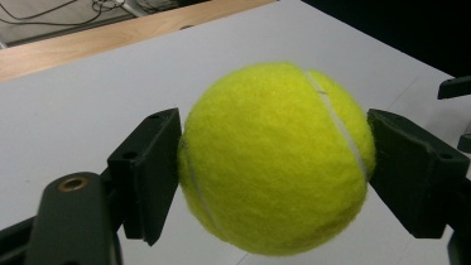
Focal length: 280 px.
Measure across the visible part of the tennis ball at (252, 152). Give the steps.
Actual size ≈ 6.3 cm
Edge pixels: (185, 131), (367, 188)
Size in the image = √((367 − 185)² + (188 − 131)²) = 191 px
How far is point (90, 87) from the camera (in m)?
0.298
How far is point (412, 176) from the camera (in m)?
0.084
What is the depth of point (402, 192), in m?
0.089
